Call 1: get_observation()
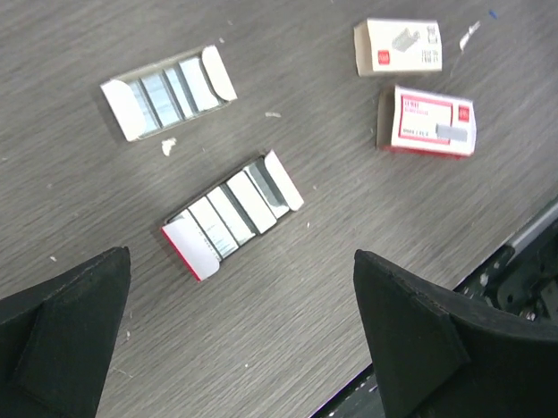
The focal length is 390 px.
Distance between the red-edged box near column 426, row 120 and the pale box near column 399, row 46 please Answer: About 4.9 centimetres
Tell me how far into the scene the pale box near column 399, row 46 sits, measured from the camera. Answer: About 24.8 centimetres
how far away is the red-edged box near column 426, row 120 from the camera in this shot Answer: About 25.8 centimetres
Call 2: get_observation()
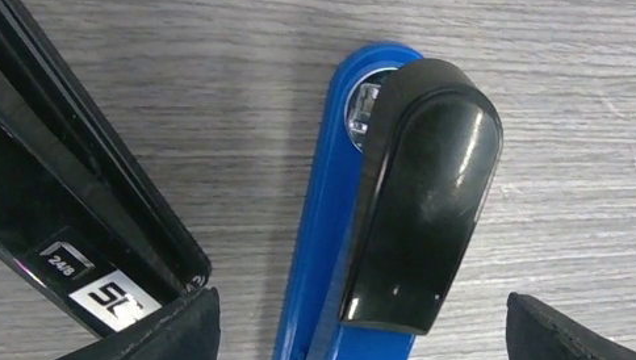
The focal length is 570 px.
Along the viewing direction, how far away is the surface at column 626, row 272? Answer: About 21.3 centimetres
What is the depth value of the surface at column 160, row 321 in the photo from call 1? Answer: About 20.9 centimetres
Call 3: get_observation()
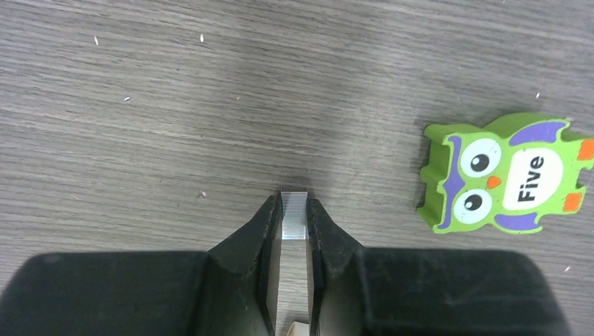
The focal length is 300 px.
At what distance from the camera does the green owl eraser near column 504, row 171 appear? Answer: About 13.3 centimetres
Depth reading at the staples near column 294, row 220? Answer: About 15.0 centimetres
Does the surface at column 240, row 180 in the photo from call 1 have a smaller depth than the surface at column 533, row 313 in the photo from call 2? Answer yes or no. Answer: No
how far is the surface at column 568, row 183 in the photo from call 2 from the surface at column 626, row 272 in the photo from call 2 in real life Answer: About 4.8 centimetres
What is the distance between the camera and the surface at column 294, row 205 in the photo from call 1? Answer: About 22.4 centimetres
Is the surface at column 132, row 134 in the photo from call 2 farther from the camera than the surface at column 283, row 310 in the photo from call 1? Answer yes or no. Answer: No
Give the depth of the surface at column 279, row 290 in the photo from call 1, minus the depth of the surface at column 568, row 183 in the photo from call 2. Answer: 3.5 centimetres
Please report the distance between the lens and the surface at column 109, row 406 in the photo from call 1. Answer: About 19.9 centimetres
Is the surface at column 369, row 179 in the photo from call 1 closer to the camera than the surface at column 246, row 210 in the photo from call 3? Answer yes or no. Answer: No
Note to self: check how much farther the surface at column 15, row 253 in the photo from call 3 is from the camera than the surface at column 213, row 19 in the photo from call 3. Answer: About 3.3 centimetres
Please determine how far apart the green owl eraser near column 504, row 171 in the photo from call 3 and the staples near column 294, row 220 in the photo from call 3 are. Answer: About 9.8 centimetres
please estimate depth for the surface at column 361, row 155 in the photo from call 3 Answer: About 14.5 centimetres
